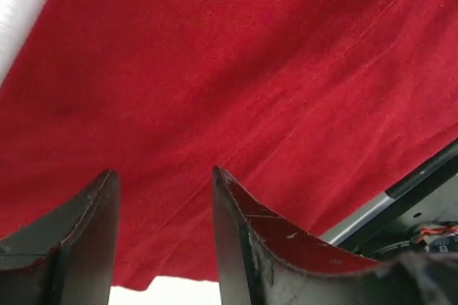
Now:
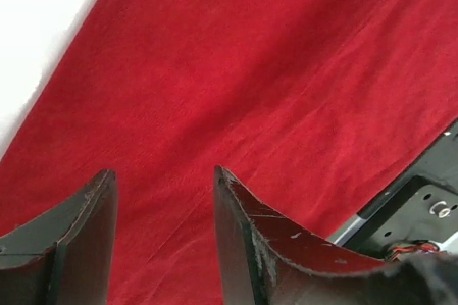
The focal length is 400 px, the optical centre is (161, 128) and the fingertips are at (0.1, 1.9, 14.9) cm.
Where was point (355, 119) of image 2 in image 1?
[418, 70]
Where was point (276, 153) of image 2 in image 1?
[319, 109]
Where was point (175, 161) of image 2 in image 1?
[194, 118]
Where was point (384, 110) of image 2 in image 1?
[452, 60]
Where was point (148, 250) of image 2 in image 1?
[161, 216]
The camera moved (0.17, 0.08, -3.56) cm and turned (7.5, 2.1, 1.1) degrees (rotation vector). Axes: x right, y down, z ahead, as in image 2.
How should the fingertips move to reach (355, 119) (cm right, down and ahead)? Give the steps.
Same point in image 1: (418, 70)
Lens distortion: small
Corrected for the turn = (418, 70) rotated by (-7.5, -2.1, -1.1) degrees = (394, 119)
Shift in x = 394 − 355 = 39 px
Pixels from centre = 394 − 161 = 233 px
Depth = (focal length × move right − pixels from centre × move ahead) / shift = (400 × 0.17 − 233 × (-3.56)) / 39 = (68 − (-829.48)) / 39 = 897.48 / 39 = 23.0 cm
Right of the camera = (x − centre x) × depth / focal length = (355 − 161) × 23.0 / 400 = 11.2 cm
Down from the camera = (y − centre y) × depth / focal length = (119 − 128) × 23.0 / 400 = -0.5 cm
From the fingertips = (right, down, depth) − fingertips = (11.2, -0.5, 23.0) − (0.1, 1.9, 14.9) = (11.1, -2.4, 8.1) cm
Would closing now pinch that exact spot? no
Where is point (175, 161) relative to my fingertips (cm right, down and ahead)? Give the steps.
Same point in image 1: (194, 118)
Lens distortion: small
Corrected for the turn = (194, 118) rotated by (-7.5, -2.1, -1.1) degrees = (180, 170)
Shift in y = 170 − 161 = 9 px, too small to triangulate
Estimated depth ≈ 20.9 cm
Right of the camera = (x − centre x) × depth / focal length = (175 − 161) × 20.9 / 400 = 0.7 cm
Down from the camera = (y − centre y) × depth / focal length = (161 − 128) × 20.9 / 400 = 1.7 cm
From the fingertips = (right, down, depth) − fingertips = (0.7, 1.7, 20.9) − (0.1, 1.9, 14.9) = (0.6, -0.2, 6.0) cm
Would closing now pinch that exact spot? no
